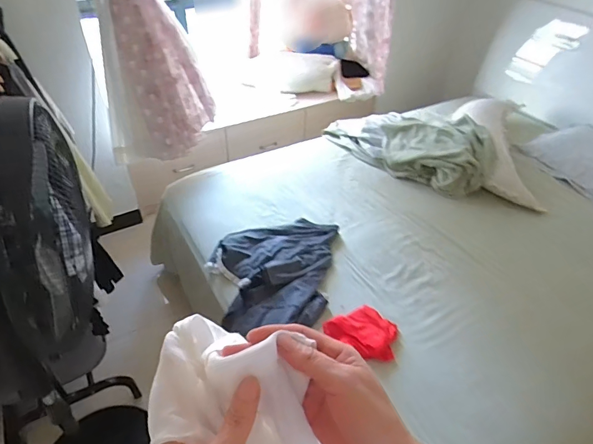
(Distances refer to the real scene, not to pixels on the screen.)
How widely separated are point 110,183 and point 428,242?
4.929 ft

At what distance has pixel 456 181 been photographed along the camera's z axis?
5.444 feet

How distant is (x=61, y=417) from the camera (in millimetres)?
1023

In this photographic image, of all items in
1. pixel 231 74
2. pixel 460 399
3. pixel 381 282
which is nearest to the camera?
pixel 460 399

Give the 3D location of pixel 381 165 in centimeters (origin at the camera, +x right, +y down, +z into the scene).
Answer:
(37.1, -24.9, 176.0)

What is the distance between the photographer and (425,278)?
4.356ft

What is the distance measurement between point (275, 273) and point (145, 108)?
91.0 centimetres

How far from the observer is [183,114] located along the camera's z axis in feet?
5.628

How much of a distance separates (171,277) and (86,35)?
3.343ft

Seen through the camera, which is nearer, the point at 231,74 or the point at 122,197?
the point at 122,197

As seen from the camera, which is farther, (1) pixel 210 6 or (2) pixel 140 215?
(1) pixel 210 6

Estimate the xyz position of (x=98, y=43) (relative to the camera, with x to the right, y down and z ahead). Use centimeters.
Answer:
(-77.3, -69.8, 156.6)

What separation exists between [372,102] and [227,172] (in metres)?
1.158

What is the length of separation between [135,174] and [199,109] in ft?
1.692

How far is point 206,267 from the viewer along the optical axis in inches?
51.07

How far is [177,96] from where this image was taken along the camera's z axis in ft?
5.404

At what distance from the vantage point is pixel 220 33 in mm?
2402

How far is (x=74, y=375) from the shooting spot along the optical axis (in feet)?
4.205

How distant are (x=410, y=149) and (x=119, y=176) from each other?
4.525 ft

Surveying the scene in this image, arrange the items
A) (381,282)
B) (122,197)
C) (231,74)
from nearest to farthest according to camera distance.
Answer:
(381,282)
(122,197)
(231,74)

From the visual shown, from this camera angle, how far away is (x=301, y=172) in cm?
170.9

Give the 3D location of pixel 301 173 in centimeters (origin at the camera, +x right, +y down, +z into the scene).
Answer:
(2.0, -20.6, 170.6)

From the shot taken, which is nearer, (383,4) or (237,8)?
(383,4)
